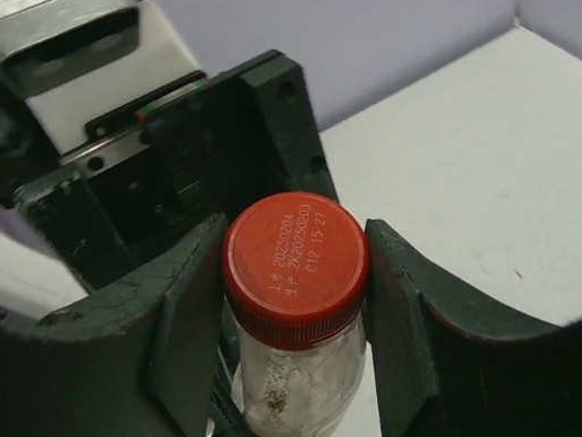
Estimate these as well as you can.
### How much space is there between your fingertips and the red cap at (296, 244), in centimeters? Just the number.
2.1

